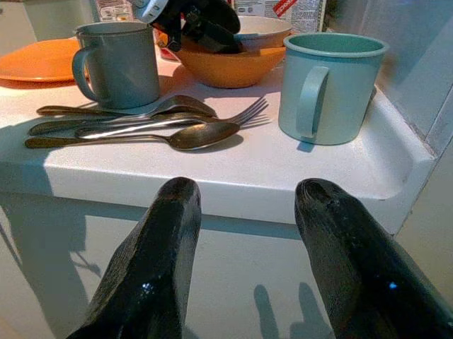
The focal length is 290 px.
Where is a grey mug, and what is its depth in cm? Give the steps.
Position in the image: (119, 65)
Endpoints: (72, 70), (155, 60)
Apparent size = √((155 − 72)² + (70 − 60)²) = 84 px
True size ≈ 8.6 cm
Distance from the camera = focal length × true size ÷ apparent size = 290 × 8.6 ÷ 84 = 29.7 cm
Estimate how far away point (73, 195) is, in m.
0.245
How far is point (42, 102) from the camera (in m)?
0.335
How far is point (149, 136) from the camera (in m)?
0.258
